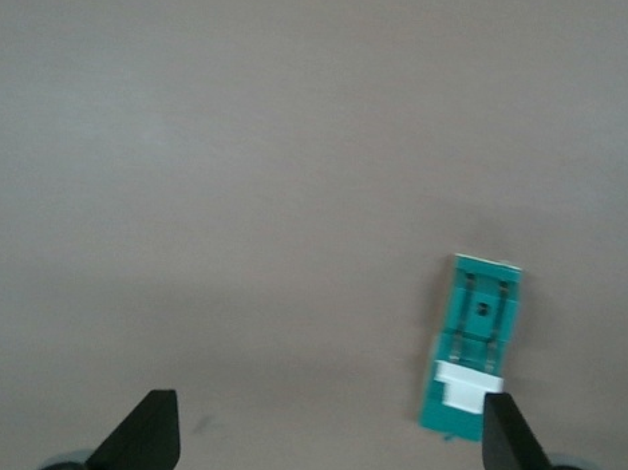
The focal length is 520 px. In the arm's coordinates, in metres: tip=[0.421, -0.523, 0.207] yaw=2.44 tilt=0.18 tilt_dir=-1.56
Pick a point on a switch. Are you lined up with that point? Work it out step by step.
Switch: pixel (472, 348)
Where the gripper would land: (385, 323)
Gap right in the picture ≈ 0.059 m
Gap up in the picture ≈ -0.011 m
Picture right, in the arm's axes = (cos(yaw), sin(yaw)) = (cos(2.44), sin(2.44)) = (-0.764, 0.645)
Picture up, in the arm's axes = (-sin(yaw), cos(yaw)) = (-0.645, -0.764)
Move = gap right · picture right + gap up · picture up = 0.059 · (-0.764, 0.645) + (-0.011) · (-0.645, -0.764) = (-0.038, 0.046) m
Goal = tip + move = (0.421, -0.523) + (-0.038, 0.046) = (0.383, -0.477) m
Distance to move = √((-0.038)² + 0.046²) = 0.060 m
Lined up (within 0.02 m)? 0.060 ≥ 0.02, so no
